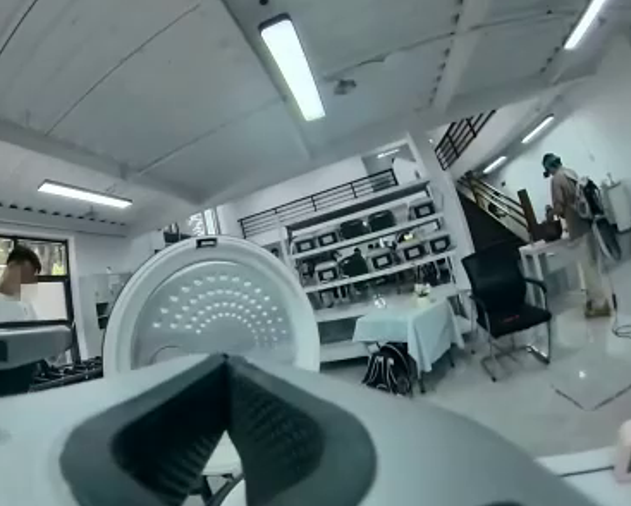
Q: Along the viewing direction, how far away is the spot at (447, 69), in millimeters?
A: 2502 mm
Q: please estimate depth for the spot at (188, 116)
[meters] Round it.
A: 1.99 m
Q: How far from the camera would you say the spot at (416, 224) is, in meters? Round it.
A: 3.05 m
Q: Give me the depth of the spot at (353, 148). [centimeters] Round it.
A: 350 cm
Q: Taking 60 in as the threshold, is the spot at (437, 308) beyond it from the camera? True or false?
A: True
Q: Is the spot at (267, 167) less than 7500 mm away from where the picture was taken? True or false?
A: True
